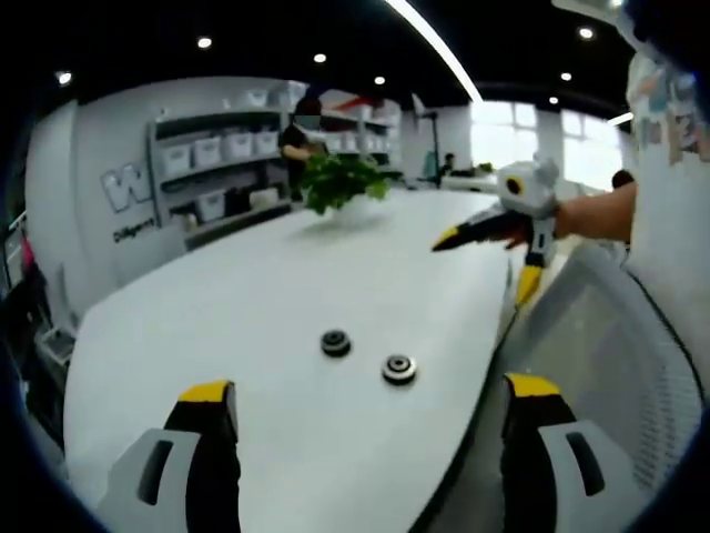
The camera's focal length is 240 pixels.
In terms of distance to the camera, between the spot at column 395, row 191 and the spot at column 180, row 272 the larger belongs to the spot at column 395, row 191.
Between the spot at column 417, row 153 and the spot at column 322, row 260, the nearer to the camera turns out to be the spot at column 322, row 260.
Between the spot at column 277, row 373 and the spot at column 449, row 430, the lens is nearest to the spot at column 449, row 430.
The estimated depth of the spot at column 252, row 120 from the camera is one thousand nine hundred forty-four millimetres.
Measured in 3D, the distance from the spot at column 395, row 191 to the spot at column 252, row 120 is one thousand seven hundred seventy-five millimetres.
